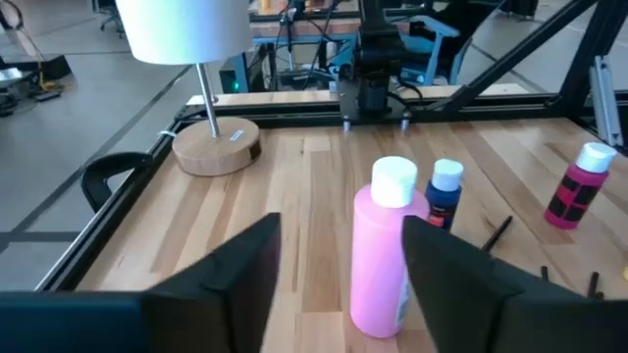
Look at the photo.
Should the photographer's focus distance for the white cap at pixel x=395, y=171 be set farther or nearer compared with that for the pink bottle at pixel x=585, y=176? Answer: nearer
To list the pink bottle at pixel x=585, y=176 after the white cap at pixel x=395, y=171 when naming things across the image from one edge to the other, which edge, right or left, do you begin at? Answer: left
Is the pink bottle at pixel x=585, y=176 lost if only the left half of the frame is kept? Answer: yes
